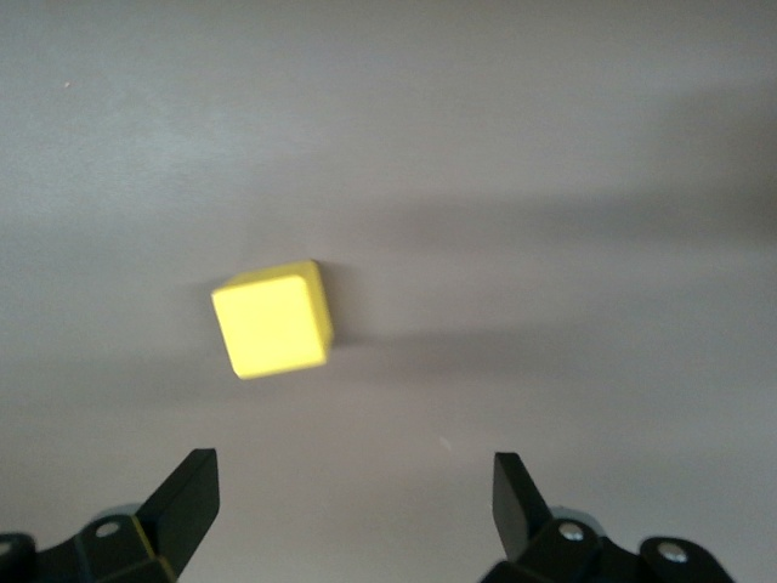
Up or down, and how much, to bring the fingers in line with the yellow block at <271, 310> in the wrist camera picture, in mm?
That's 42 millimetres up, gripper frame.
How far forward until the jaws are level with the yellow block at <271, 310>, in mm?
Estimated 82 millimetres.
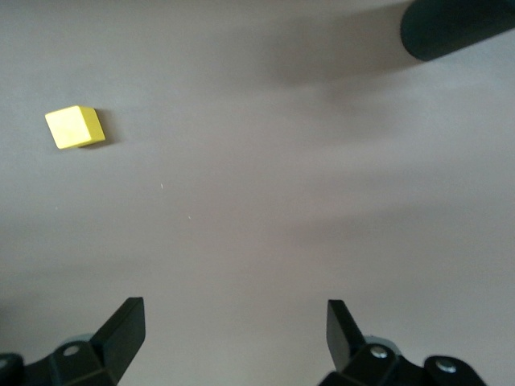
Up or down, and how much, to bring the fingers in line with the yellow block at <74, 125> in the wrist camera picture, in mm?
That's 124 millimetres up, gripper frame.
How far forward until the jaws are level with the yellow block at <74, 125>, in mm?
Estimated 279 millimetres.
